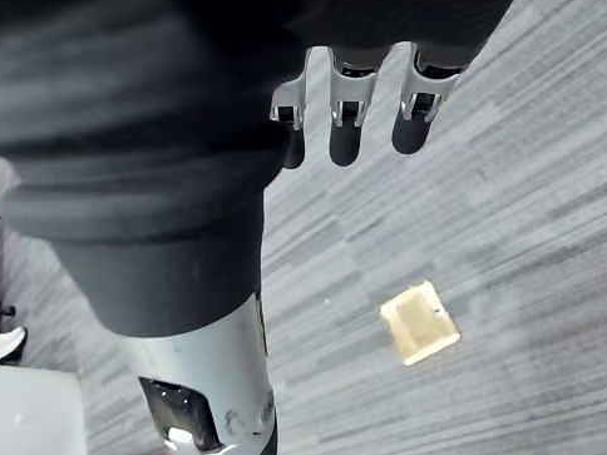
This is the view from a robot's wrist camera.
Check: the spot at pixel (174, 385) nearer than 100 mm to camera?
yes
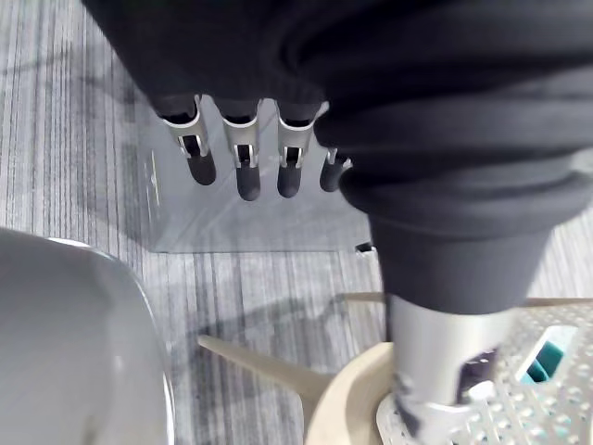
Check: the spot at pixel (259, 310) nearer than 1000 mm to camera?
yes
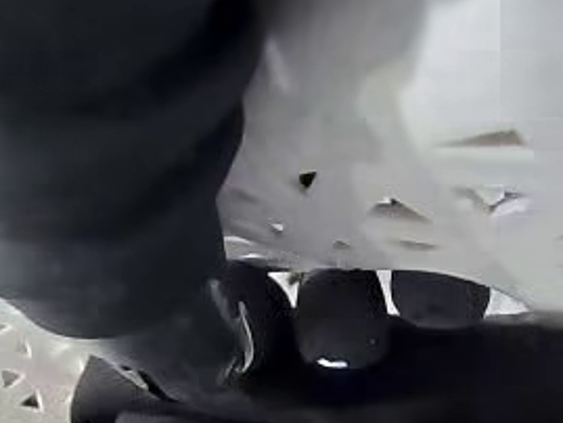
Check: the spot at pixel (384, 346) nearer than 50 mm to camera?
no
